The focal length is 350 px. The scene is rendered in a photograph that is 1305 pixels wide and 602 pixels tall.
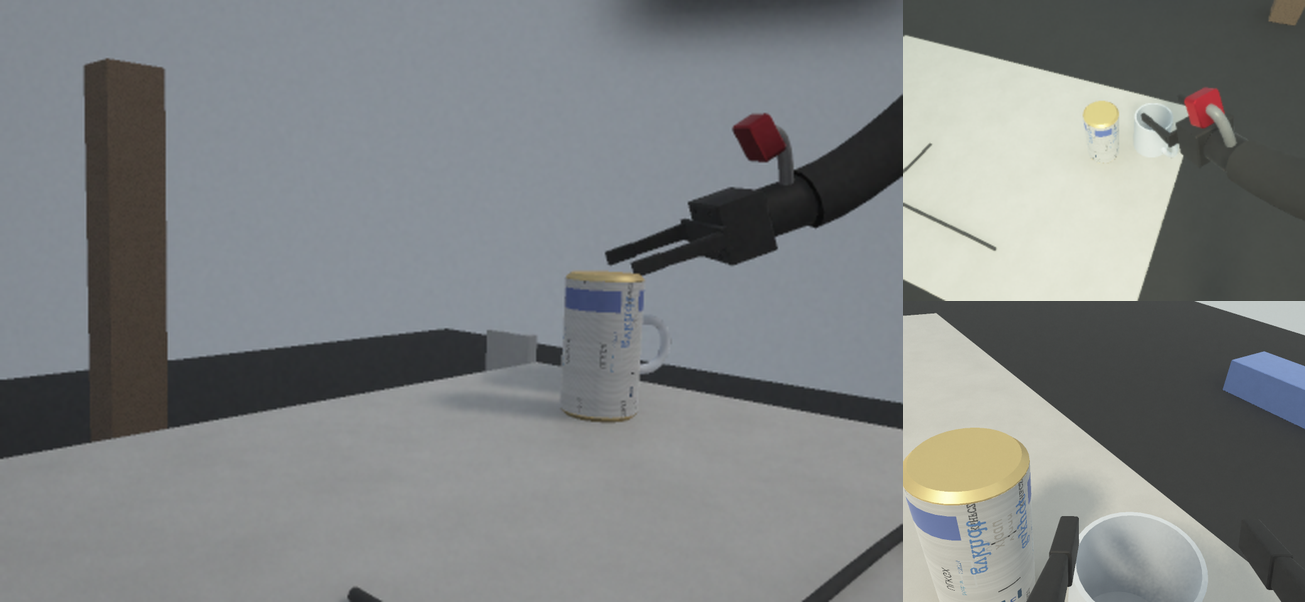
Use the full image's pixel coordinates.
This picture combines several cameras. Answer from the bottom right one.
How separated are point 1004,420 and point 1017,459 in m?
0.277

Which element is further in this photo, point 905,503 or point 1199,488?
point 1199,488

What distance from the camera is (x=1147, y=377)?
2709mm

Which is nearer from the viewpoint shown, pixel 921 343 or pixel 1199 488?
pixel 921 343

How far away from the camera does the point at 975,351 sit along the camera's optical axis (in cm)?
63.7

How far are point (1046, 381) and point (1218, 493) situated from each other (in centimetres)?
143.8

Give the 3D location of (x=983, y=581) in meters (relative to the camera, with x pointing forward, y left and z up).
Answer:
(0.204, 0.069, -0.075)

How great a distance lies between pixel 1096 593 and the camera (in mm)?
256

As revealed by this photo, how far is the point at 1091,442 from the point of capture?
0.430 meters

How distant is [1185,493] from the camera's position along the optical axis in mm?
1629

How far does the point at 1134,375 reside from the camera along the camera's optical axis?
106.92 inches

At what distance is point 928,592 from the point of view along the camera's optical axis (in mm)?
255

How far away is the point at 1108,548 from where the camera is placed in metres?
0.231

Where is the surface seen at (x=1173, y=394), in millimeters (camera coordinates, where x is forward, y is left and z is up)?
(2499, -495, 409)

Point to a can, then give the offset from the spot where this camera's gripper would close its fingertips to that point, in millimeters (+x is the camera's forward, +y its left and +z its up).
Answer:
[973, 514], offset (19, 88, 5)

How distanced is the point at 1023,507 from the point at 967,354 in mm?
511

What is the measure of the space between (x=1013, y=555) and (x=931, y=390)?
38.2cm
